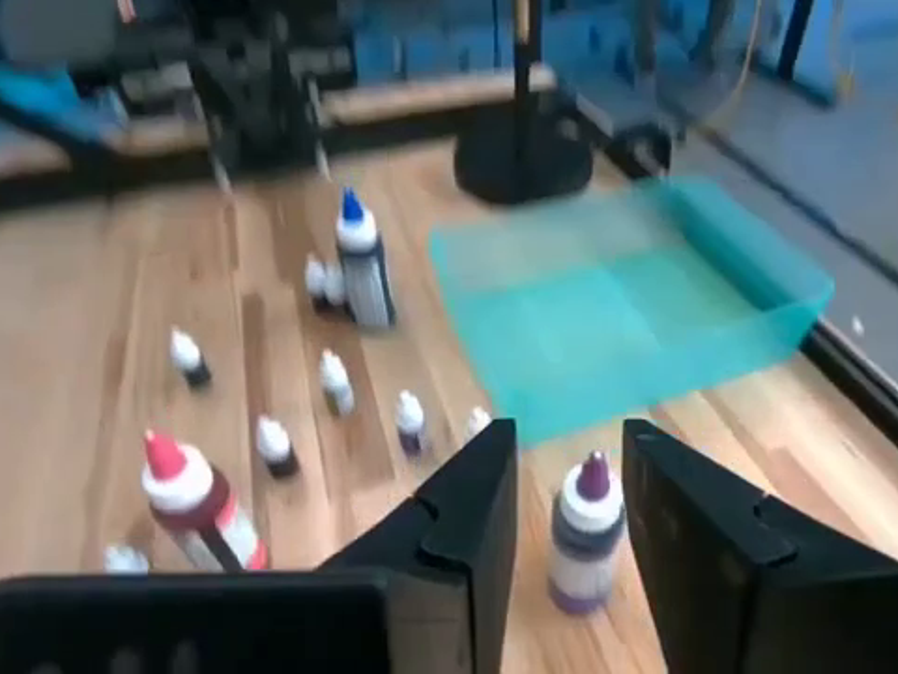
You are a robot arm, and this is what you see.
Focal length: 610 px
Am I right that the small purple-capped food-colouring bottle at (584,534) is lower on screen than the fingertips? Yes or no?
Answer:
Yes
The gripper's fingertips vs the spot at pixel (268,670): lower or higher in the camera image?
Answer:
Higher
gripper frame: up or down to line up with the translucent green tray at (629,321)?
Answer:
Down
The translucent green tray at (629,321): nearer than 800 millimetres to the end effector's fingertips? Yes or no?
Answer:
Yes
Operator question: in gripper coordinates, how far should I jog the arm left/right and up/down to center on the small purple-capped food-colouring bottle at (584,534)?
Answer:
Right 20 millimetres and down 122 millimetres
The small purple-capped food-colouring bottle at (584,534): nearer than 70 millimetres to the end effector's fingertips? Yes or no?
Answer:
No
